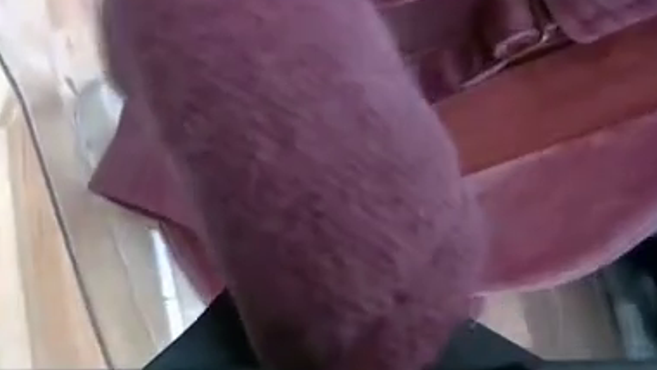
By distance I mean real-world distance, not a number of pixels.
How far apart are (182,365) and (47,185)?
0.981 ft

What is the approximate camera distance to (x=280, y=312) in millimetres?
62

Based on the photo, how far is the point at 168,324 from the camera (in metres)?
0.305

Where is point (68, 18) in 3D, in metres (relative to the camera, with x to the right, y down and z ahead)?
(-0.171, -0.110, 0.348)

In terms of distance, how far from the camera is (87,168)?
0.323 metres

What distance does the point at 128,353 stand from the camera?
29.7 centimetres

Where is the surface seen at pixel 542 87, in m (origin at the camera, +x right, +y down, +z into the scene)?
(0.050, -0.023, 0.139)

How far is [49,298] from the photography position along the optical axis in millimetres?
298

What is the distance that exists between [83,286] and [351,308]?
0.928 ft

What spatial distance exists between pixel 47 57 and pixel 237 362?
0.341m

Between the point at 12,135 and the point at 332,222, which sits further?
the point at 12,135

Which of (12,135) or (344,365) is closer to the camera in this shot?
(344,365)

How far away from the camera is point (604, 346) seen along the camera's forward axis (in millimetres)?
338

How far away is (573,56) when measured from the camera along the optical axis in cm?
13.7

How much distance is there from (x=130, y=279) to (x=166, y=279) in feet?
0.067

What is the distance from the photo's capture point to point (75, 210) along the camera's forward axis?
0.314 m
